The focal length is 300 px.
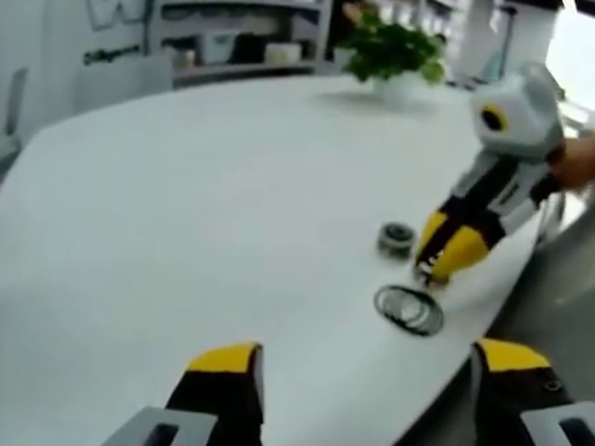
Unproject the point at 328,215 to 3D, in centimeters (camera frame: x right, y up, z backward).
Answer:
(3.7, 0.8, -36.0)

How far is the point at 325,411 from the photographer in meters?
0.173

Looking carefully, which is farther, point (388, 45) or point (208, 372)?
point (388, 45)

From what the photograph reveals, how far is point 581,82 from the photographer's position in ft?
8.484

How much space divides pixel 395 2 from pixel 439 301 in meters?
3.690

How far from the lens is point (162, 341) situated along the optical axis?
214 mm

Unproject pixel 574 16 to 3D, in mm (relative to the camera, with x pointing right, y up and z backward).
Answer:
(4073, 3270, -2226)

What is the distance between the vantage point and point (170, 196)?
393 mm

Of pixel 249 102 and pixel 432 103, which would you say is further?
pixel 432 103

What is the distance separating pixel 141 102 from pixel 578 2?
18.667 ft

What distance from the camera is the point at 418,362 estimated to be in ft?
0.653

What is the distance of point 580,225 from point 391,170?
0.309 meters

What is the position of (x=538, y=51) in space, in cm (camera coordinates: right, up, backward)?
(370.7, 279.9, -303.5)

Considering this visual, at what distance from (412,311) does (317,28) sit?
10.562 ft

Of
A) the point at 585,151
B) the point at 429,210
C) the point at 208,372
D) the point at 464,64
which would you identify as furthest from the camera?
the point at 464,64

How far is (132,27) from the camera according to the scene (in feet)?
5.853

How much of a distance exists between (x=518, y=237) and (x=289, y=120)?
556 mm

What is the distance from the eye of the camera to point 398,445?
15.5cm

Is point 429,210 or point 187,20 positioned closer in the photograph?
point 429,210

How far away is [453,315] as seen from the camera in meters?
0.232

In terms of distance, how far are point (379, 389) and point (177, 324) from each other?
6.53 inches

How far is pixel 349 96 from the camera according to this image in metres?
0.967

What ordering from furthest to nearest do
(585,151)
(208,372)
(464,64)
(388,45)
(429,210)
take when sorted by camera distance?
(464,64), (388,45), (429,210), (585,151), (208,372)
